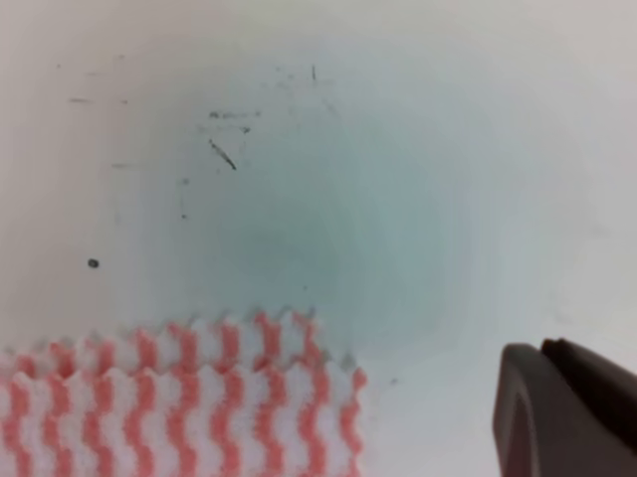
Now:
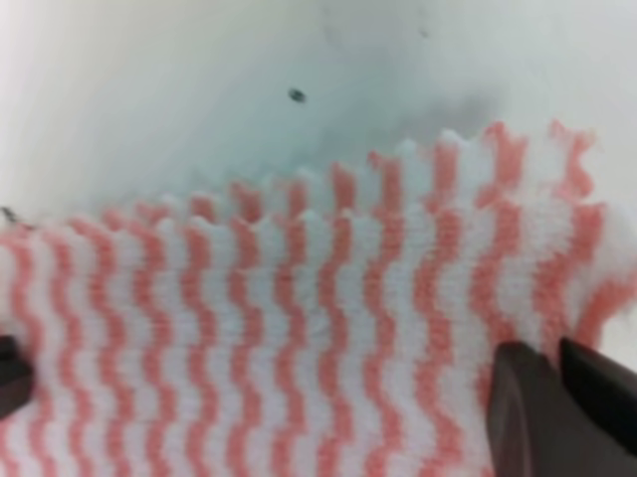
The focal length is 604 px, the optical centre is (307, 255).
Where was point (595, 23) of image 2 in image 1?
[299, 209]
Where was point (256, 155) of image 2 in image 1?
[61, 315]
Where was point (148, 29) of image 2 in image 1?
out of view
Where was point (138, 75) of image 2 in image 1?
out of view
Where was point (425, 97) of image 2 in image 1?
[188, 265]
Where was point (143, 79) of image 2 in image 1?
out of view
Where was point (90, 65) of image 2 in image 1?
out of view
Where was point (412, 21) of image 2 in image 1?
[174, 211]
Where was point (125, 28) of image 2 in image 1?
out of view
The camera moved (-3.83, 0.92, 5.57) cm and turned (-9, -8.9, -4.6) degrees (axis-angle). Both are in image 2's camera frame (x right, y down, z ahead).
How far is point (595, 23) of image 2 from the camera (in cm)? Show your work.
Same point in image 1: (299, 209)
Lens distortion: small
Corrected for the turn = (299, 209) rotated by (9, 8.9, 4.6) degrees = (402, 114)
Parallax in x = 402 − 595 = -193 px
Pixels from centre = 402 − 307 = 95 px
Depth = (focal length × move right − pixels from centre × move ahead) / parallax = (604 × (-3.83) − 95 × 5.57) / (-193) = (-2313.32 − 529.15) / (-193) = -2842.47 / (-193) = 14.7 cm
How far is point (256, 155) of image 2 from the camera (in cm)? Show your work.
Same point in image 1: (61, 315)
Lens distortion: small
Corrected for the turn = (61, 315) rotated by (9, 8.9, 4.6) degrees = (165, 204)
Parallax in x = 165 − 256 = -91 px
Pixels from centre = 165 − 307 = -142 px
Depth = (focal length × move right − pixels from centre × move ahead) / parallax = (604 × (-3.83) − (-142) × 5.57) / (-91) = (-2313.32 − (-790.94)) / (-91) = -1522.38 / (-91) = 16.7 cm
